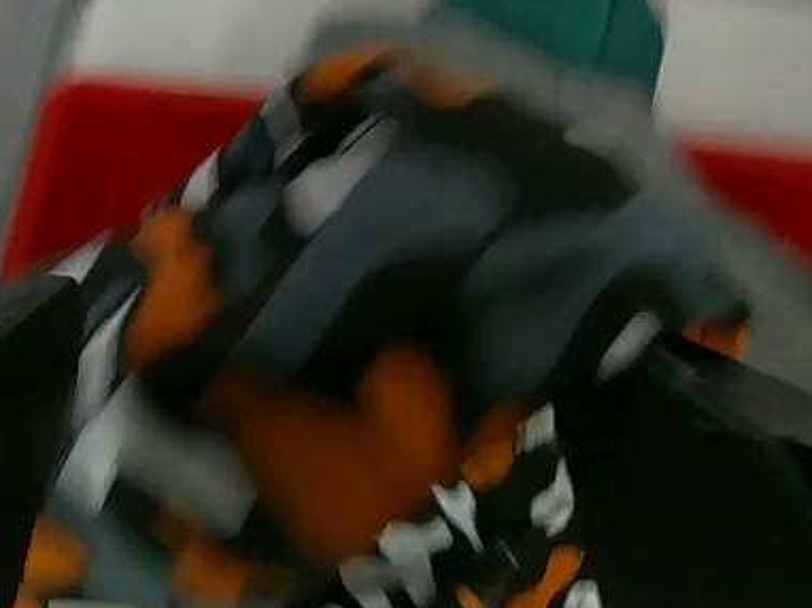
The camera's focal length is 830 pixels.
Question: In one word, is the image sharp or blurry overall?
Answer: Blurry

Question: What is the projected distance from the fingertips to the red bin at (107, 160) along the approach direction? (in millimetres) Digits only.
Answer: 232

Question: Where does the red bin at (107, 160) sit, left or right, with respect to the gripper?
Answer: left

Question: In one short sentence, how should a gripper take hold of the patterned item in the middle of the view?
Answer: Pinch a fold of the soft fabric firmly between the jaws and lift it slowly.

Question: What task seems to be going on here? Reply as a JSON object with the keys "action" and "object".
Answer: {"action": "handling or picking up", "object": "patterned fabric"}

